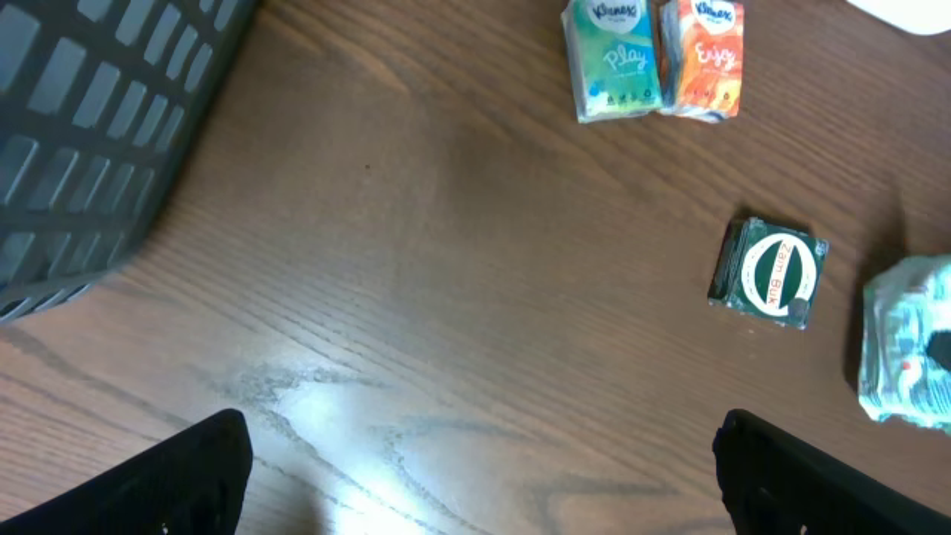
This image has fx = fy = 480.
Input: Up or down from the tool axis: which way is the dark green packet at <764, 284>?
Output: Move the gripper down.
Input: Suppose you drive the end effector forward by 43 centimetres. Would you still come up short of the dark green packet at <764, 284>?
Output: no
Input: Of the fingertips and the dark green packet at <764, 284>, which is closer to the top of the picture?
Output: The dark green packet at <764, 284> is nearer the top of the picture than the fingertips.
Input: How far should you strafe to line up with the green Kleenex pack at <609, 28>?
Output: Roughly 8.2 centimetres right.
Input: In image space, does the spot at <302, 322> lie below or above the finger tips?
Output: The spot at <302, 322> appears above the finger tips in the camera image.
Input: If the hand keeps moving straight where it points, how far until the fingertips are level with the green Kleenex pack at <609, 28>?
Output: Approximately 26.4 centimetres.
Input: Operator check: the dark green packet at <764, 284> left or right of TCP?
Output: Going by the photo, right.
